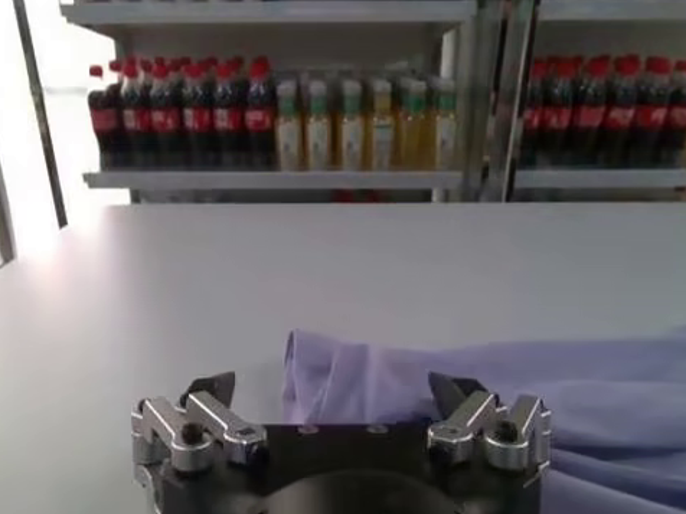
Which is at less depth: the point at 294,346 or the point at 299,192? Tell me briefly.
Looks like the point at 294,346.
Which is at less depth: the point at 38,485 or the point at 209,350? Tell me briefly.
Looks like the point at 38,485.
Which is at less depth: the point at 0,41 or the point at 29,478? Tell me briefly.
Looks like the point at 29,478.
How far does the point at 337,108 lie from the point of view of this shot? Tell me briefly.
Estimated at 1097 millimetres.
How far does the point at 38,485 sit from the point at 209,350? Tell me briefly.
Close to 123 millimetres.
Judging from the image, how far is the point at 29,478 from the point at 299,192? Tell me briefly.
They're about 1149 millimetres apart.
